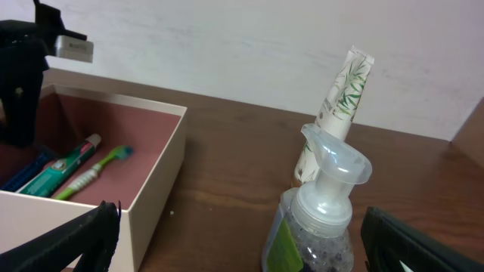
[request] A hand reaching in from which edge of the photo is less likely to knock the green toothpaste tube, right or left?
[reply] right
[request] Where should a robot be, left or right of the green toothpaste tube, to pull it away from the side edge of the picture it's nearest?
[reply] right
